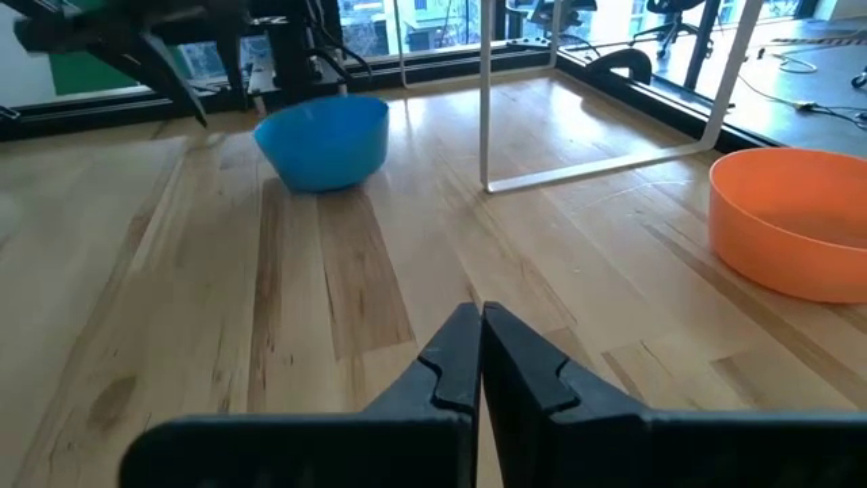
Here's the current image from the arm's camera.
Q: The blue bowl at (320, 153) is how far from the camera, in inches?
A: The blue bowl at (320, 153) sits about 13.7 in away.
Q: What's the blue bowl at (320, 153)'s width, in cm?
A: Roughly 9.9 cm.
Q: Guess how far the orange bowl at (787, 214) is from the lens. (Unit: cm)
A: 30.6 cm.
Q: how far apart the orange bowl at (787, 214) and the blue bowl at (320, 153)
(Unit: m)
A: approx 0.339 m
